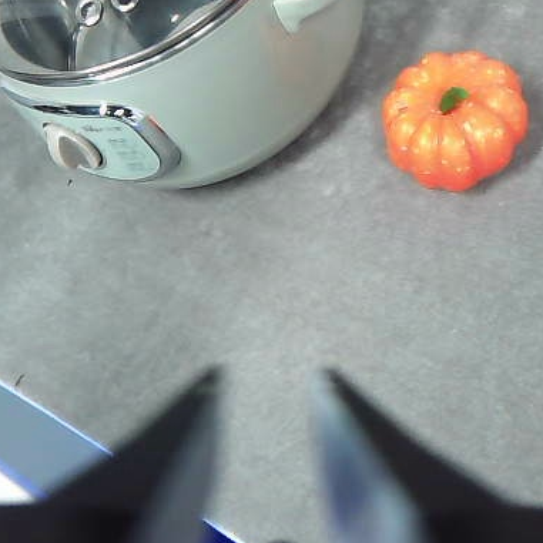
> lateral/vertical alignment correction for the orange pumpkin
In millimeters, please.
right: 104 millimetres; up: 19 millimetres
> In gripper coordinates, how is the pot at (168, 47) offset from the fingertips? In millimeters, please.
left: 52 millimetres; up: 53 millimetres; forward: 233 millimetres
> The orange pumpkin — depth? In millimeters, please.
approximately 362 millimetres
